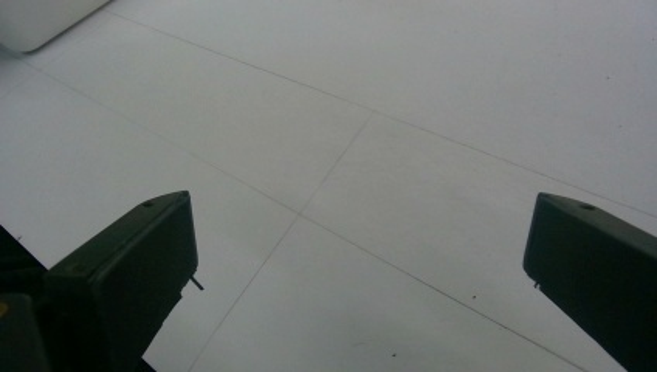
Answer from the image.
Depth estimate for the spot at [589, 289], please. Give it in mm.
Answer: Approximately 76 mm
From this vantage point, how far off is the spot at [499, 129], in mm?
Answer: Approximately 220 mm
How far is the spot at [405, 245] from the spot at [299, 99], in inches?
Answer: Approximately 5.3 in
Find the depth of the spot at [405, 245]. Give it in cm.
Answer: Approximately 19.0 cm
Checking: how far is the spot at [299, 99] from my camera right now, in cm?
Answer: Approximately 25.5 cm
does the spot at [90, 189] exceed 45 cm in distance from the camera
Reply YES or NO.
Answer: NO
